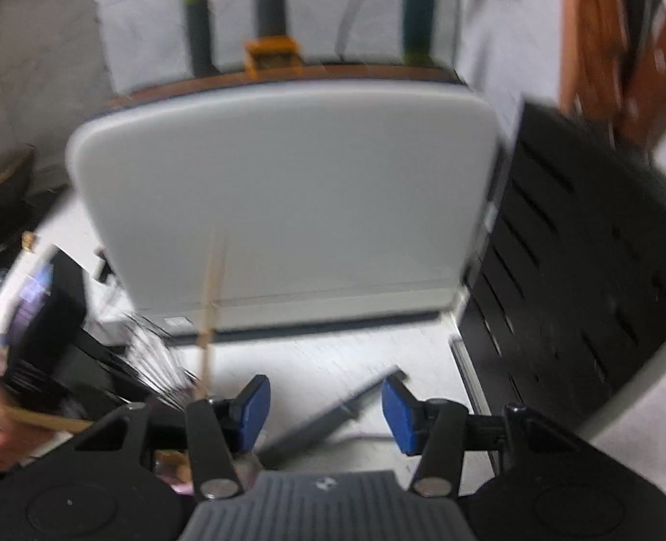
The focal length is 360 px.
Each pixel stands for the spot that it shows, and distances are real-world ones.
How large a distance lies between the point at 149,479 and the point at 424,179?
0.298 metres

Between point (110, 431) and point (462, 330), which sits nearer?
point (110, 431)

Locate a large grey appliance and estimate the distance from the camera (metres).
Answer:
(283, 204), 0.301 metres

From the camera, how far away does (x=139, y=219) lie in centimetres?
28.5

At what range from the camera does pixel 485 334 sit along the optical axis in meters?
0.279

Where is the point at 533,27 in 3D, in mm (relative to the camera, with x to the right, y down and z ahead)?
(165, -205, 216)

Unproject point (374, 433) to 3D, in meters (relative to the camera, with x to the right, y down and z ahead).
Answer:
(0.042, 0.159, 0.330)

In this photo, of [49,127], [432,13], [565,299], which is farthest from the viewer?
[49,127]

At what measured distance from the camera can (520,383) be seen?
22.6cm

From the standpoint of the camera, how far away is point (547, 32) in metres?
0.201

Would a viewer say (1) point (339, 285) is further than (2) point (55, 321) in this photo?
Yes

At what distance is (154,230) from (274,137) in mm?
137

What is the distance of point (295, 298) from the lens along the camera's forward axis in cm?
38.0

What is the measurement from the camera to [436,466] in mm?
61

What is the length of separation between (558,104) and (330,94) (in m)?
0.159

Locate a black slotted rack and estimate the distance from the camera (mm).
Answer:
[600, 286], 149 mm

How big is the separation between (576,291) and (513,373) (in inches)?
3.69

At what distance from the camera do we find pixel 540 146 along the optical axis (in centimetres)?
18.4

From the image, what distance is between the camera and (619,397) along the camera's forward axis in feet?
0.445
